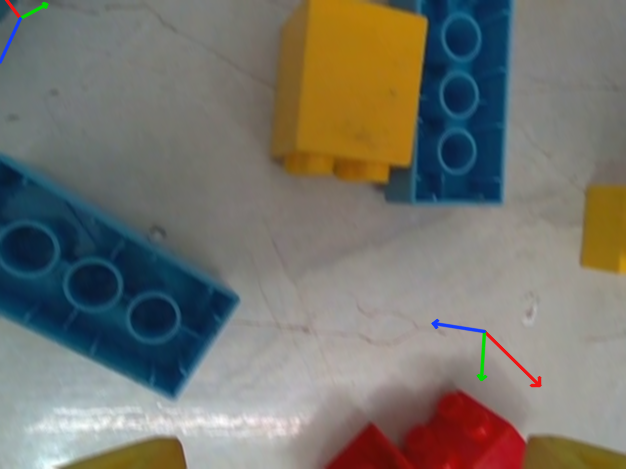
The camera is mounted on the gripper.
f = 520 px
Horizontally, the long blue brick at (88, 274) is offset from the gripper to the left.
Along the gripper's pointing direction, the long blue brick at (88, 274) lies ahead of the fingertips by 4.9 cm.
